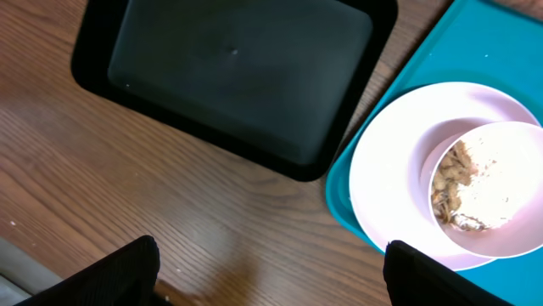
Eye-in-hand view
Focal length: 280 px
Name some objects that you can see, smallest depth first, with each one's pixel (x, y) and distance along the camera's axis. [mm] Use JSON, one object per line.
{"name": "pink bowl", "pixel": [523, 142], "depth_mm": 255}
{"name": "teal tray", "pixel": [482, 42], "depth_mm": 264}
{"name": "black plastic tray", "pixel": [97, 42], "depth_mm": 280}
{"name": "pink plate", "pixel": [386, 195], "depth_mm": 286}

